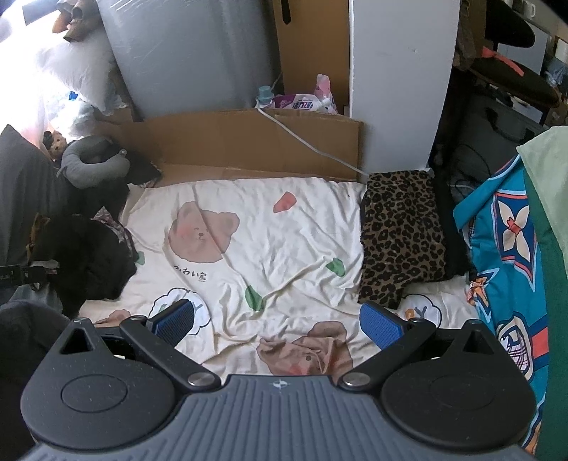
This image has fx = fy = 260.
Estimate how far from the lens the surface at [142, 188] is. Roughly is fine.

82 centimeters.

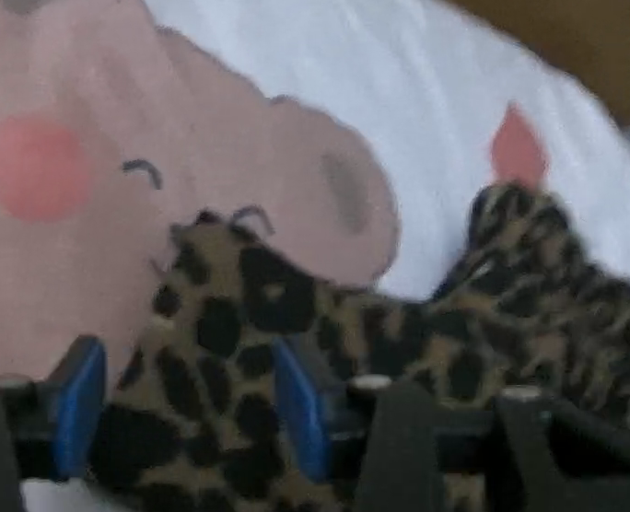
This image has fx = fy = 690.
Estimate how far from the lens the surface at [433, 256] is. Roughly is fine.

31 centimeters.

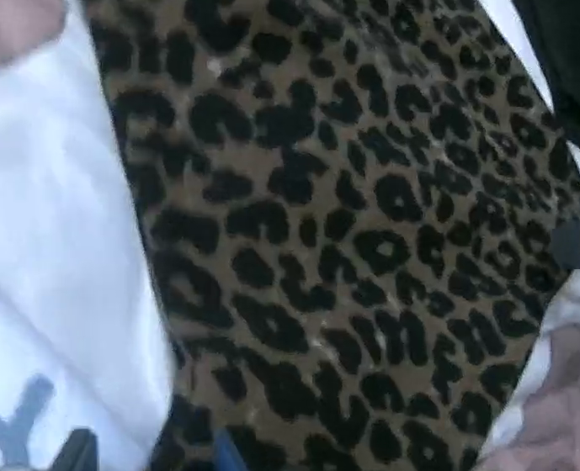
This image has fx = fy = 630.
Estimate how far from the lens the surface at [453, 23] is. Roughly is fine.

36 centimeters.

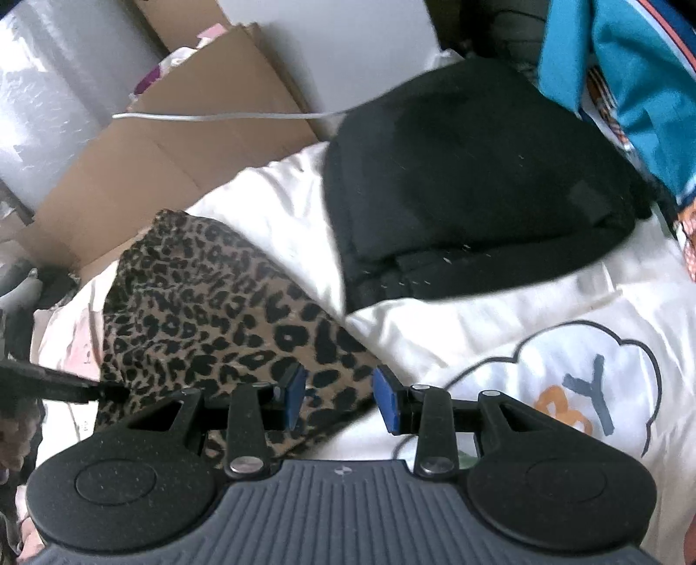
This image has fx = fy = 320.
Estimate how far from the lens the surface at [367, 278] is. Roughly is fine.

24 centimeters.

